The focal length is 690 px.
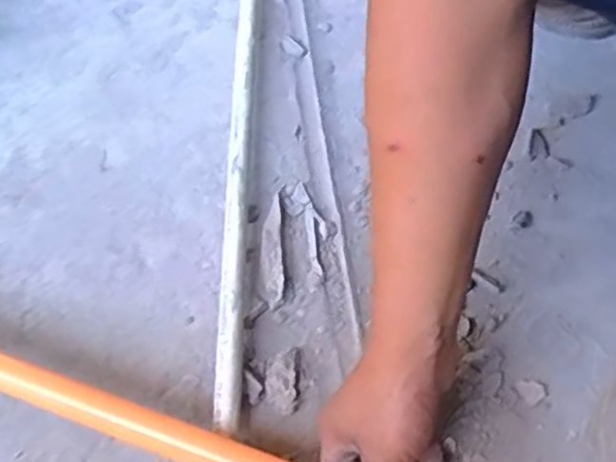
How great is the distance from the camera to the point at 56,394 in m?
0.514

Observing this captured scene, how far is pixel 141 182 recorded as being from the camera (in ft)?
2.224

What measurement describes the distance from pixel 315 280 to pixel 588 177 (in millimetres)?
284

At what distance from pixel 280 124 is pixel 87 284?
9.38 inches

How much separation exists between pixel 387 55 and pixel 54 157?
1.447 feet

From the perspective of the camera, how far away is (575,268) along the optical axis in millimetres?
617

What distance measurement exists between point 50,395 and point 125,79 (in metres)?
0.367

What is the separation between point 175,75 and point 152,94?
0.107ft

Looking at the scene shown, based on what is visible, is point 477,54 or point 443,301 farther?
point 443,301

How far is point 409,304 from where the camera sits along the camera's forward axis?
16.55 inches

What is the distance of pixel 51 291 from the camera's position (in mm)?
625

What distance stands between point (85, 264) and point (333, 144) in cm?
25.8

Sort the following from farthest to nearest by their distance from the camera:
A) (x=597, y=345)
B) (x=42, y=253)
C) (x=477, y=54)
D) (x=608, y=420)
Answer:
(x=42, y=253)
(x=597, y=345)
(x=608, y=420)
(x=477, y=54)

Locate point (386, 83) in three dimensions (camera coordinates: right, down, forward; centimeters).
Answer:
(4.4, -8.3, 37.8)

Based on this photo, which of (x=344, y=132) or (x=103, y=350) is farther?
(x=344, y=132)

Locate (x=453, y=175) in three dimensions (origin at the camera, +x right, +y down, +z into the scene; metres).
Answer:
(0.083, -0.032, 0.391)

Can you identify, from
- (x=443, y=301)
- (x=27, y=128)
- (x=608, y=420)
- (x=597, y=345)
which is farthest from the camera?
(x=27, y=128)

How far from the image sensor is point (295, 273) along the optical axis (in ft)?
2.008

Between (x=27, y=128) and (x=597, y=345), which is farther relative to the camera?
(x=27, y=128)

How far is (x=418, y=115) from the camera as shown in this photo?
0.377 m

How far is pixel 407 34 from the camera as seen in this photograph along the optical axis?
35.7cm

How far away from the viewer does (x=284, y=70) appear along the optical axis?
73.0cm

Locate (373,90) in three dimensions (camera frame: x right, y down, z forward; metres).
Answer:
(0.038, -0.081, 0.390)
